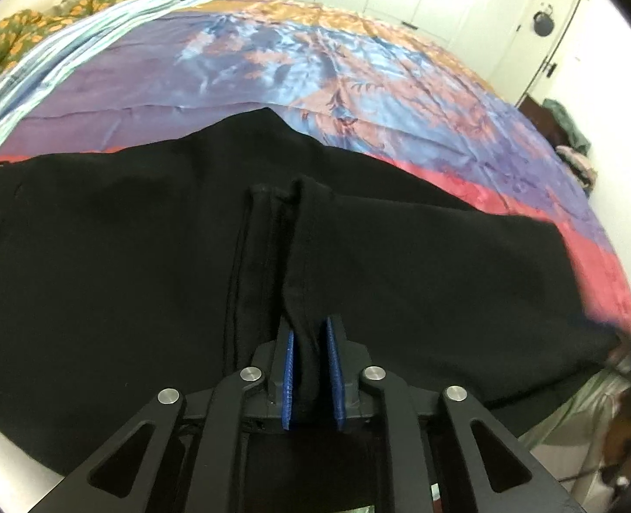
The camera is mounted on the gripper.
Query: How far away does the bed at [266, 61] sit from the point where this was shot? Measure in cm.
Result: Looks like 31.1cm.
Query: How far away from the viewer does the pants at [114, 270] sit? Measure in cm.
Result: 10.7cm, roughly.
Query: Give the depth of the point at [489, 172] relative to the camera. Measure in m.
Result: Roughly 0.299m.
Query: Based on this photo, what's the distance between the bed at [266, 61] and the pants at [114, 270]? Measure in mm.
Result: ~357mm
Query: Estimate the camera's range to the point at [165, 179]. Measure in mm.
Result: Approximately 144mm.
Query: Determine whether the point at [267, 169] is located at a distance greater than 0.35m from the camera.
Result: no
